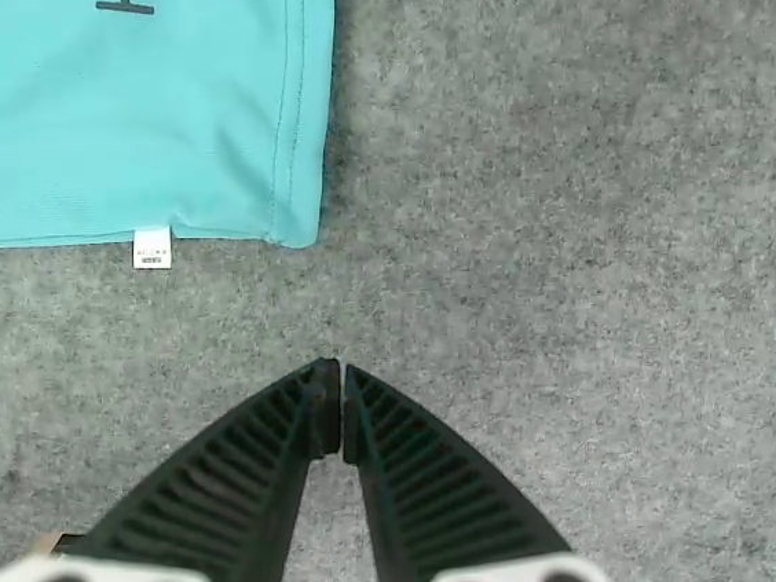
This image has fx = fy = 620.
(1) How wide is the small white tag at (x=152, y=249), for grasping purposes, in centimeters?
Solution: 1.5 centimeters.
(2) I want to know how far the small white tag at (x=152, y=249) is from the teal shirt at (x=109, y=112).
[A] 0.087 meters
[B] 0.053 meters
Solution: B
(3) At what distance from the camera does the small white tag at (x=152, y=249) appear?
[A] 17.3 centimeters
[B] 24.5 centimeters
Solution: B
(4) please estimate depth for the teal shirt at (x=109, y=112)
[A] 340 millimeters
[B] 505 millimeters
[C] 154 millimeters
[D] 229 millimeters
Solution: D
